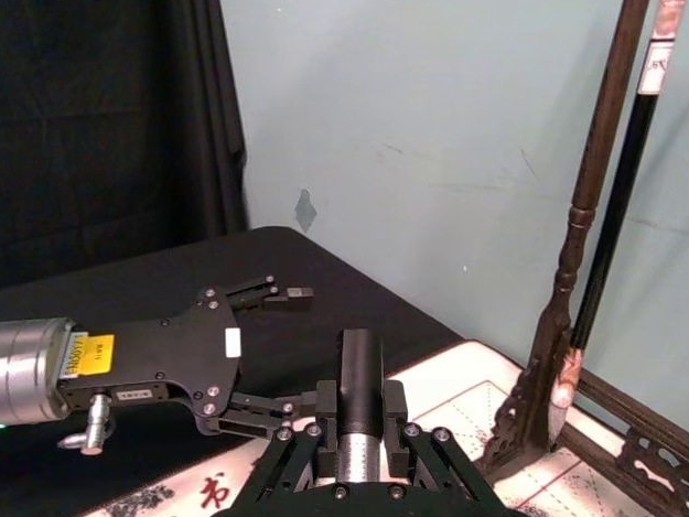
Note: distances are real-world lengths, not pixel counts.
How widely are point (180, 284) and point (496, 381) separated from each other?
1.295 feet

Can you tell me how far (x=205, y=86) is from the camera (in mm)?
719

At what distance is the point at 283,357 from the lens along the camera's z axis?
1.428ft

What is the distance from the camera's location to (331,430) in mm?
146

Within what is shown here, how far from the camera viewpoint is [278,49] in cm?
61.4

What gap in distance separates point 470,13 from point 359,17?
148 millimetres

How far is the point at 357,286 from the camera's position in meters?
0.559

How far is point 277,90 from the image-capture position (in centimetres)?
64.8

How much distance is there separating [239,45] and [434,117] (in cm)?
43.9

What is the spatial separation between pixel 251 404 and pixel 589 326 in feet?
0.604

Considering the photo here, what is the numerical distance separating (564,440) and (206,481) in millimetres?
248

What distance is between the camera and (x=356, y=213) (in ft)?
1.881

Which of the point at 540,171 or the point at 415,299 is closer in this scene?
the point at 540,171

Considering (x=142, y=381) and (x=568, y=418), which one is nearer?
(x=142, y=381)

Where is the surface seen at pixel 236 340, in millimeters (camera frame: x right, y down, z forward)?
(-62, 47, 250)

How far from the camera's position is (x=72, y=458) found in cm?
32.8

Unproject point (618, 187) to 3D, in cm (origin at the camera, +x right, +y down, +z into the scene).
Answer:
(12.6, -3.2, 19.8)

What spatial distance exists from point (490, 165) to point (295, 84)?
33.5cm

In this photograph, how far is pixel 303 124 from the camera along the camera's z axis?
61.5 cm

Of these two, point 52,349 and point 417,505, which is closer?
point 417,505

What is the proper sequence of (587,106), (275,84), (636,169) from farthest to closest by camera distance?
(275,84)
(587,106)
(636,169)

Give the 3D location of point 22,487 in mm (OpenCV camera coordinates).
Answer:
(-231, 165, 307)

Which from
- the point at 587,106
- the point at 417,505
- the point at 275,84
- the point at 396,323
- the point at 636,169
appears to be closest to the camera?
the point at 417,505
